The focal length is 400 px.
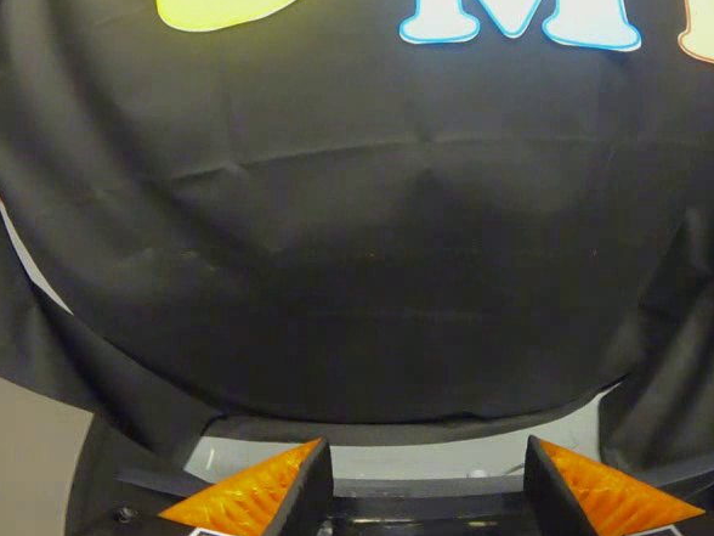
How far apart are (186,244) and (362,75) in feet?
1.593

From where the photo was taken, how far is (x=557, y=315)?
757 mm

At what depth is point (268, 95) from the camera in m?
0.560

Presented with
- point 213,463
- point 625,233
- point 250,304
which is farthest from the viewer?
point 213,463

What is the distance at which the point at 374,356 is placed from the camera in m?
0.875

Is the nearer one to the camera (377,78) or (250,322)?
(377,78)

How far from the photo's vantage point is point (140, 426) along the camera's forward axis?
3.265ft

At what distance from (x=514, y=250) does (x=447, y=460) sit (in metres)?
0.684

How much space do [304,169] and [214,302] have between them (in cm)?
39.3

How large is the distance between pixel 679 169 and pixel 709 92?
0.187 metres

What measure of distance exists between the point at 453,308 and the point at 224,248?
0.470 metres

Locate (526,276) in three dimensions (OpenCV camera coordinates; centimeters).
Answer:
(31.6, 1.6, 70.0)

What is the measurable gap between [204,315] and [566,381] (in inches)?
36.49

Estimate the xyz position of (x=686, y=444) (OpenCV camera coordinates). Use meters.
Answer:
(0.750, 0.472, 0.598)

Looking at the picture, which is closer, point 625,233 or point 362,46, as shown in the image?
point 362,46

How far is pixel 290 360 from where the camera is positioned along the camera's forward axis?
2.989ft

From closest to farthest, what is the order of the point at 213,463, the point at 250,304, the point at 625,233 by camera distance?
1. the point at 625,233
2. the point at 250,304
3. the point at 213,463

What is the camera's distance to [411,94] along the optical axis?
21.01 inches

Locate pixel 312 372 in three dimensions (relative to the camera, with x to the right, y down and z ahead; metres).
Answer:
(-0.114, 0.285, 0.930)

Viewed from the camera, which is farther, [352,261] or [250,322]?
[250,322]

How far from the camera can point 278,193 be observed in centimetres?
66.2

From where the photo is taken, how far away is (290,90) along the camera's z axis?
1.815 feet

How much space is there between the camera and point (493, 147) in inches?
21.98
